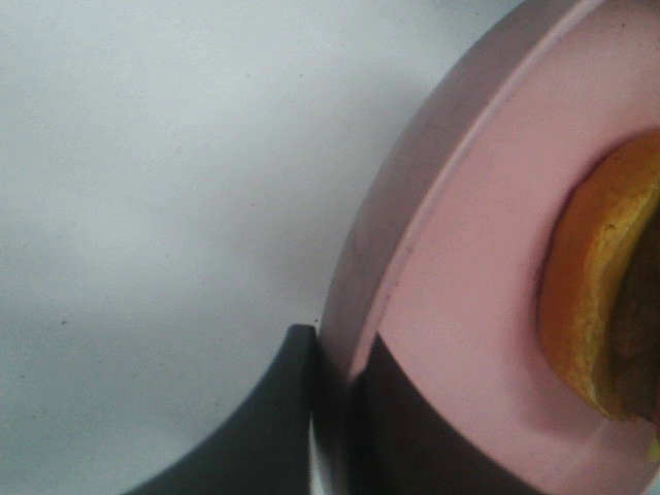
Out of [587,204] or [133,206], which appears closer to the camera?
[587,204]

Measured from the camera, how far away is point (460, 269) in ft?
0.459

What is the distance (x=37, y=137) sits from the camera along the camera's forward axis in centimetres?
17.4

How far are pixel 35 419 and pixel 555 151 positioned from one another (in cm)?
20.0

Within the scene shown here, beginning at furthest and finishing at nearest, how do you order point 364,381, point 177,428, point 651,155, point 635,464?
1. point 177,428
2. point 635,464
3. point 651,155
4. point 364,381

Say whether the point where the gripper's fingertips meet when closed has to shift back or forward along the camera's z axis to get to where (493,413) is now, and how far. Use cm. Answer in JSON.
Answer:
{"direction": "forward", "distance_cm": 4.1}

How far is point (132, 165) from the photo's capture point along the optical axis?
18.9 cm

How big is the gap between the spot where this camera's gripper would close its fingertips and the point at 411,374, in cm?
2.6

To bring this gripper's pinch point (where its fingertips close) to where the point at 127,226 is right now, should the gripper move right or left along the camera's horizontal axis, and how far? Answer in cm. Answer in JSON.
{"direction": "left", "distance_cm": 7.6}

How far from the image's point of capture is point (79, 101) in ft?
0.585

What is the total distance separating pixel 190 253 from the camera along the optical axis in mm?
208

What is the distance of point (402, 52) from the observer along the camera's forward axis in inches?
9.59

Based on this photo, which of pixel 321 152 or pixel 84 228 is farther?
pixel 321 152

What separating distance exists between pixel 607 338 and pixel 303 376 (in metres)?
0.113

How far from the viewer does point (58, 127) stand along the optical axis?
6.95 inches

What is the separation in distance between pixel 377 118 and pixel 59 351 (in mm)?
165

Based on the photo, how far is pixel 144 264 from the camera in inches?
7.84

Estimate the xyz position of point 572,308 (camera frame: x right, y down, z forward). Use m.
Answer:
(0.075, 0.025, 0.160)

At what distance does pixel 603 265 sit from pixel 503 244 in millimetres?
32

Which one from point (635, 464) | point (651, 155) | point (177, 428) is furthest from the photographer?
point (177, 428)

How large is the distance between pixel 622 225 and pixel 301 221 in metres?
0.128

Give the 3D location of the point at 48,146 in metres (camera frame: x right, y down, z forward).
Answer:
(-0.095, -0.028, 0.176)

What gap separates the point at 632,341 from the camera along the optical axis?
0.156 meters

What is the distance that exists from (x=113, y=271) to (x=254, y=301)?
2.43 inches

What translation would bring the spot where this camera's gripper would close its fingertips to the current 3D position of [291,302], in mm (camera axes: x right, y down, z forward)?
(-19, 4, 122)

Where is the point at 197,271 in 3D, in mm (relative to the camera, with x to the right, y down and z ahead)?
(-55, 18, 211)

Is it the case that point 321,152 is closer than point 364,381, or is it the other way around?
point 364,381
